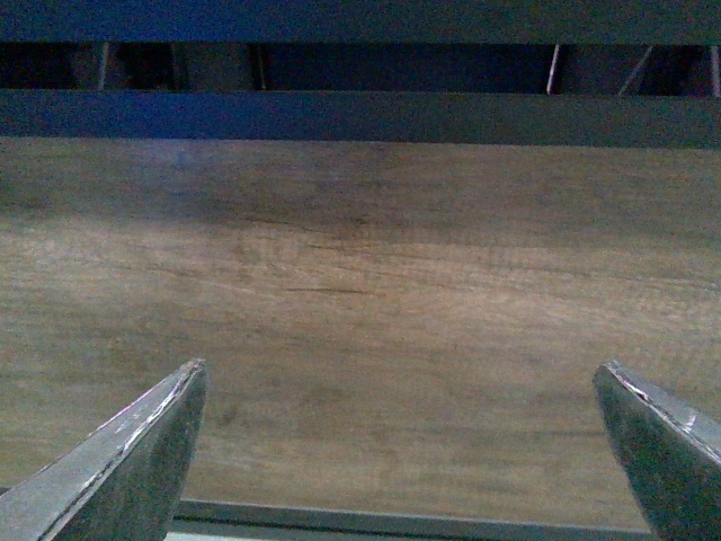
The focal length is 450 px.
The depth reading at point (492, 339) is 372 mm.
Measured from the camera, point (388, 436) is 434 mm away.
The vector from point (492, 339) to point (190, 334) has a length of 259 mm.
